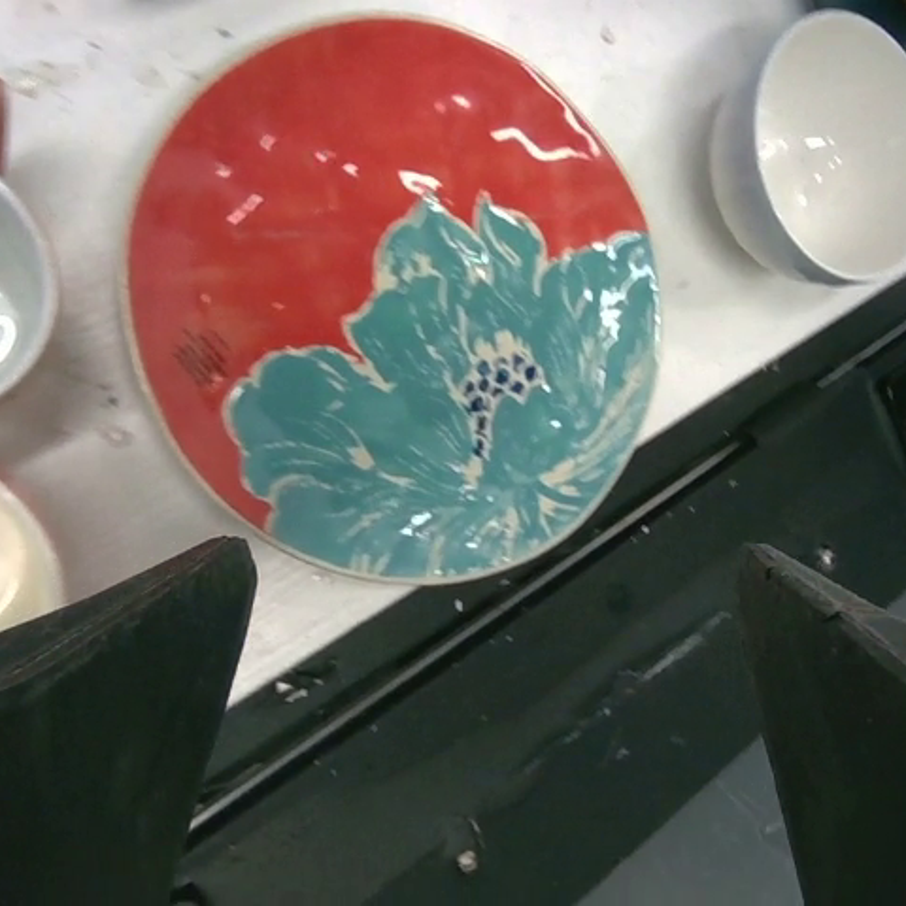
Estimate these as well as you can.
so is the plate at (393, 278) more than 100 mm from the fingertips in a straight line or what?
Yes
Is your hand currently to the left of the white bowl at (827, 150)?
Yes
Is the straight-line distance between the gripper's fingertips and the teal flower at (438, 442) at most 290 mm?
Yes
Relative to the photo, should the teal flower at (438, 442) be pushed down or up so it arrives at the white bowl at (827, 150)?
Up
With a forward move of 100 mm, do the fingertips end up short of where they'd be level with the white bowl at (827, 150)?
Yes
